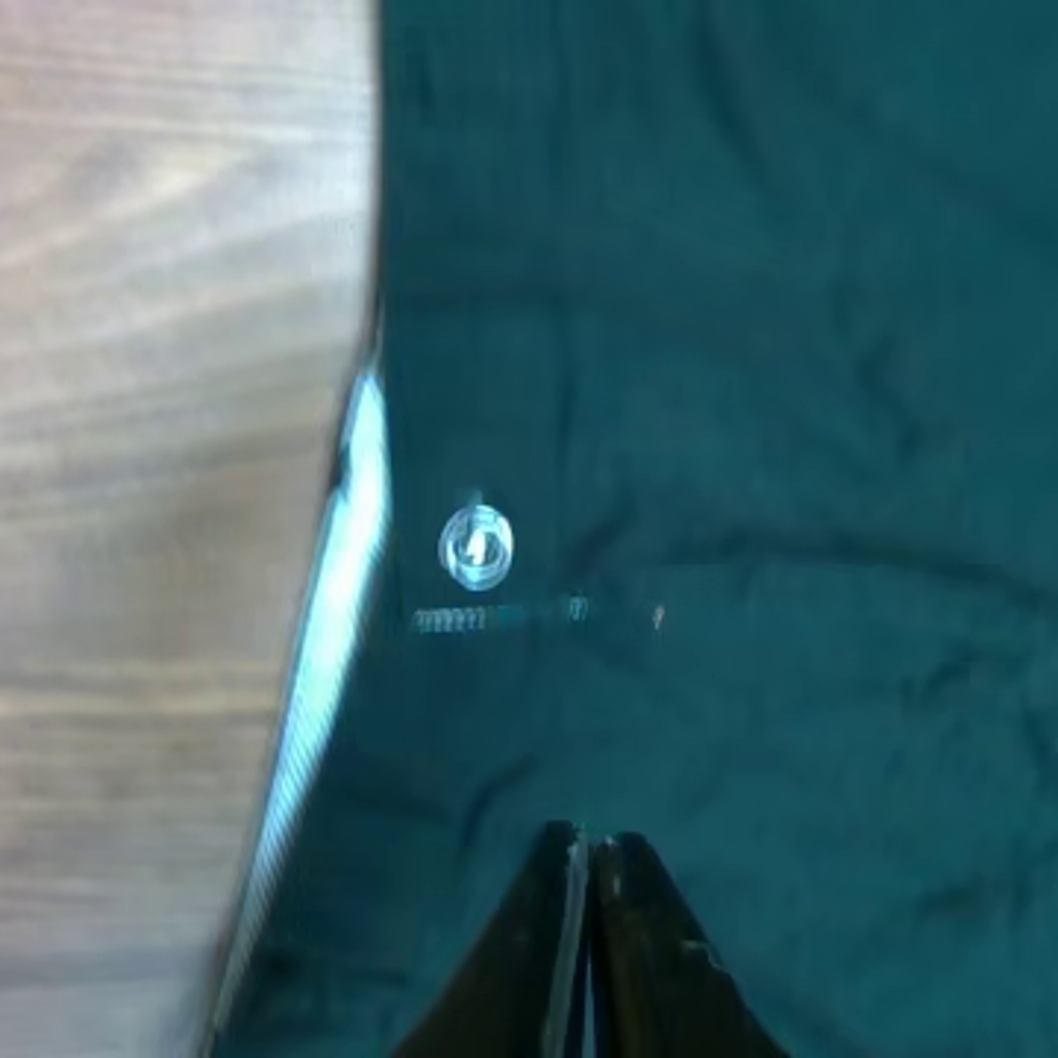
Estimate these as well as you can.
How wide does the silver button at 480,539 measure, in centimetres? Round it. Approximately 2 centimetres.
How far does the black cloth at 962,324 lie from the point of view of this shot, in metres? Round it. Approximately 0.26 metres.
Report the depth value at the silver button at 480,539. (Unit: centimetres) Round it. Approximately 24 centimetres.
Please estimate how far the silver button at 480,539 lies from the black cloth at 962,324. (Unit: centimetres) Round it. Approximately 14 centimetres.
